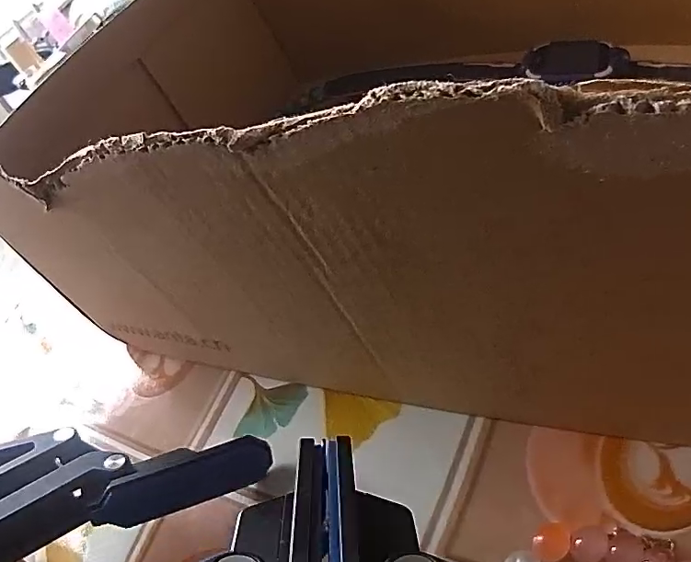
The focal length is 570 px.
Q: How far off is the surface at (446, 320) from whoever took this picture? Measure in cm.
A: 12.1
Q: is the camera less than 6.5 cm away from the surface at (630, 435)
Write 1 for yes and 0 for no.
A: 0
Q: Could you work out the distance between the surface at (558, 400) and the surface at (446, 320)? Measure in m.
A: 0.039
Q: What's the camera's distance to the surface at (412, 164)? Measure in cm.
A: 8.6
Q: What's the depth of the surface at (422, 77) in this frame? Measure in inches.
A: 10.9
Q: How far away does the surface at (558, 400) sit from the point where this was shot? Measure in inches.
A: 5.2
